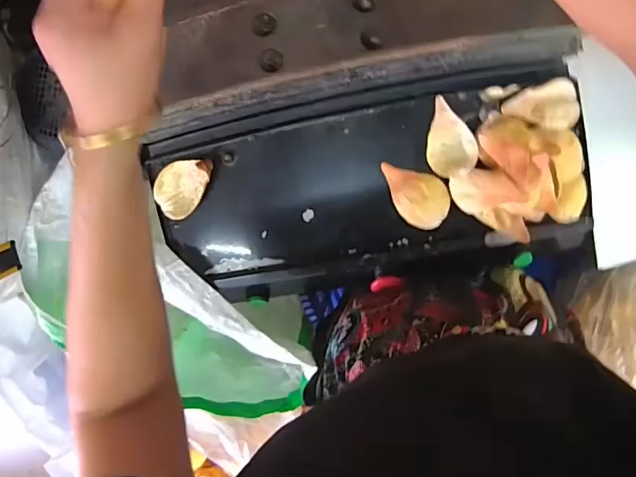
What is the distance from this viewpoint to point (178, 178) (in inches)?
21.82

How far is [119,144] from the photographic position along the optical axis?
0.260 meters

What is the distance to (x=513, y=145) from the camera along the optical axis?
18.16 inches

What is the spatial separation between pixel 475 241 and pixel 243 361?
16.03 inches

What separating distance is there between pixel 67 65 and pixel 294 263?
38.6 cm

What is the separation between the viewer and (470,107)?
494mm

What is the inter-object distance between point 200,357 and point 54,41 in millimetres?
559

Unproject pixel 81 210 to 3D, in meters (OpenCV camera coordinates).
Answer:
(-0.139, -0.017, 0.264)

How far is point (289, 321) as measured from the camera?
2.465 ft

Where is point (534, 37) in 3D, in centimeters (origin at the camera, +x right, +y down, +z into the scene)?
(19.6, -18.5, 38.6)

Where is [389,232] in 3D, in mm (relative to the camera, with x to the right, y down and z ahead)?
(79, -6, 541)

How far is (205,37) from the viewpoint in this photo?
1.251 ft

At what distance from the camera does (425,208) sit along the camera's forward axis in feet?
1.695

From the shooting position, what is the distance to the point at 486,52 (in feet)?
1.324

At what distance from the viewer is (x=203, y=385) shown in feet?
2.185
